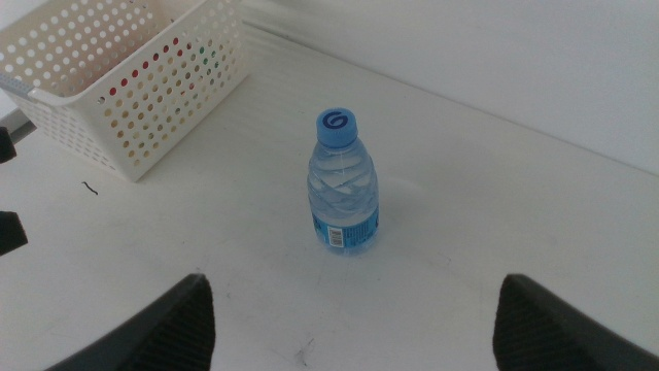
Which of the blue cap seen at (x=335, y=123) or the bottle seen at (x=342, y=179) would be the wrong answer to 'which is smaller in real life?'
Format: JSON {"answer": "the bottle"}
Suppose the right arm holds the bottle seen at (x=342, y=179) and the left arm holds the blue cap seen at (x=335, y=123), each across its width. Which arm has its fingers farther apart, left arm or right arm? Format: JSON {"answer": "right arm"}
